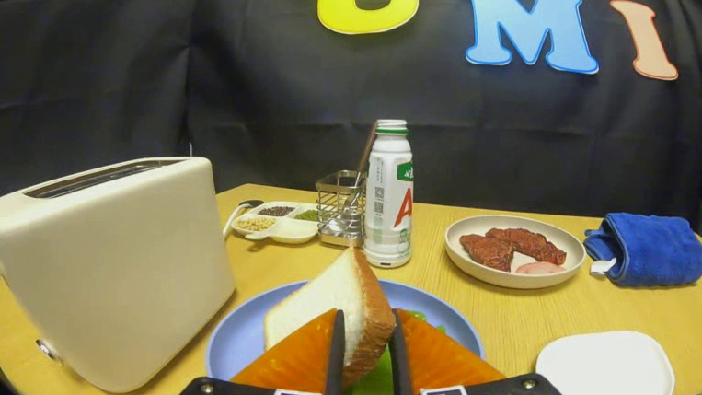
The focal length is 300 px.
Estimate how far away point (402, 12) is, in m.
0.61
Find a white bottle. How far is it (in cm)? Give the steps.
Location: (389, 196)
Opposite edges: (366, 192), (412, 194)
Span in the image = √((412 - 366)² + (194 - 192)²) = 46 px
Real span ≈ 5.6 cm
Distance = focal length · real span / span in the image = 300 · 5.6 / 46 = 36.5 cm
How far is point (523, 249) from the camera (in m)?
0.38
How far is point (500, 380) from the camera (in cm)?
6.2
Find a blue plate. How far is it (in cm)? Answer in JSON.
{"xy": [242, 343], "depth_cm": 19.7}
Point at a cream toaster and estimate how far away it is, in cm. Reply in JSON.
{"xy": [118, 265], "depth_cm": 13.4}
